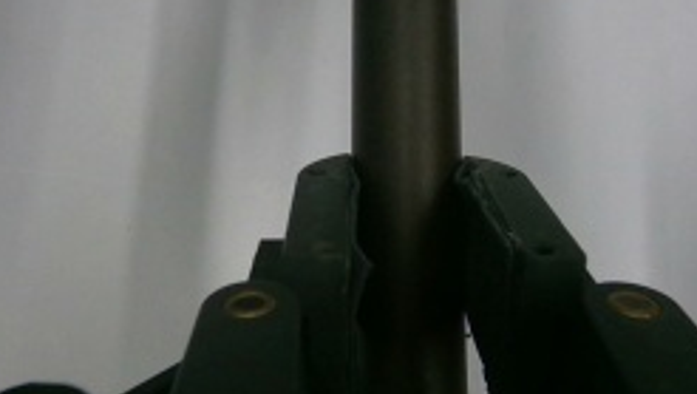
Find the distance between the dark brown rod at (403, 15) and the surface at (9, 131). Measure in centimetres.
14.7 cm
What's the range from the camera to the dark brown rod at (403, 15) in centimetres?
8.3 cm
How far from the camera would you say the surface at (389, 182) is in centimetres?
8.3 cm
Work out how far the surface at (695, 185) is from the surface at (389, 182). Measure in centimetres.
18.7 cm
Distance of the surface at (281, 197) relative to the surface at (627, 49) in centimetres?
14.0 cm
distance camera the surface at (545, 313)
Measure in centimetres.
7.1 cm
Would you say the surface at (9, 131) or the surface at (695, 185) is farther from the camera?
the surface at (695, 185)
